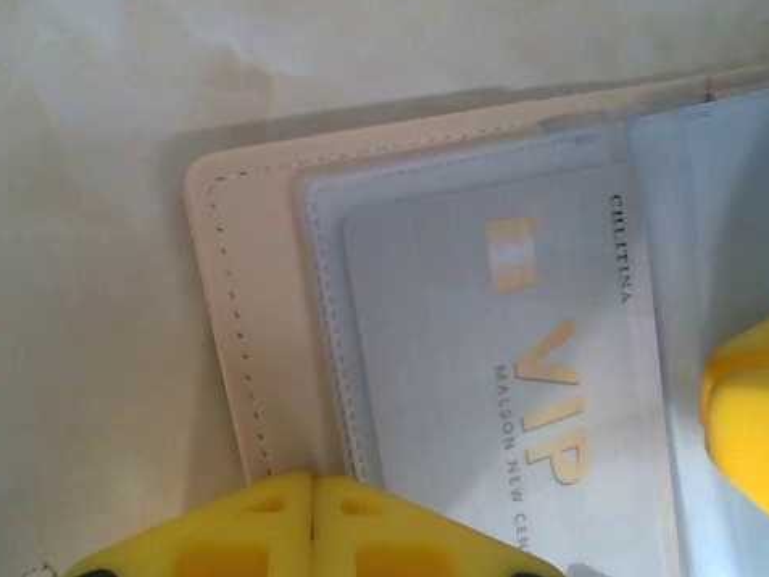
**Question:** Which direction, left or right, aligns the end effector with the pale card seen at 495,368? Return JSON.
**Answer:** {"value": "right"}

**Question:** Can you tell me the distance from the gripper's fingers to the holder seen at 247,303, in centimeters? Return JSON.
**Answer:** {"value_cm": 3.2}

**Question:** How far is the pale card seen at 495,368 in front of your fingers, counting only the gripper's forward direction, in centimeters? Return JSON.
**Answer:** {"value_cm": 1.5}

